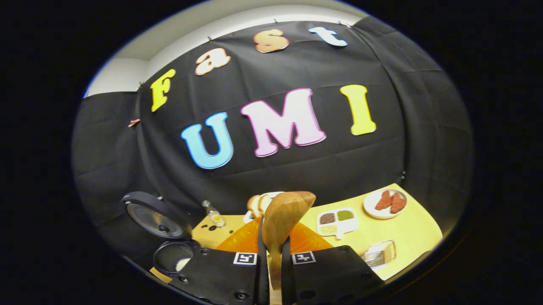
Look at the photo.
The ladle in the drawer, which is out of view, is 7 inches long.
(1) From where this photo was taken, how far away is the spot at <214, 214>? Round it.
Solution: The spot at <214, 214> has a depth from the camera of 0.58 m.
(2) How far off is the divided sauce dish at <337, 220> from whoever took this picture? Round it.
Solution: Along the camera's viewing axis, the divided sauce dish at <337, 220> is 0.44 m out.
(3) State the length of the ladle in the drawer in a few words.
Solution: 7 inches
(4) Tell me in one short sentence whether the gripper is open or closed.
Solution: The gripper is closed around a wooden utensil.
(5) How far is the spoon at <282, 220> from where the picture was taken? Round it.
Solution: In camera coordinates, the spoon at <282, 220> has a depth of 0.08 m.
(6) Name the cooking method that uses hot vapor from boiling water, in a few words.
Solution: steaming
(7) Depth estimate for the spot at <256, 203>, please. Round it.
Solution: The spot at <256, 203> appears at a camera distance of 0.44 m.
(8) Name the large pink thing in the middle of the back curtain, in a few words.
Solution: a letter M
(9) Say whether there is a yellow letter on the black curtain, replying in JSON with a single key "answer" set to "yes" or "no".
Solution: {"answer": "yes"}
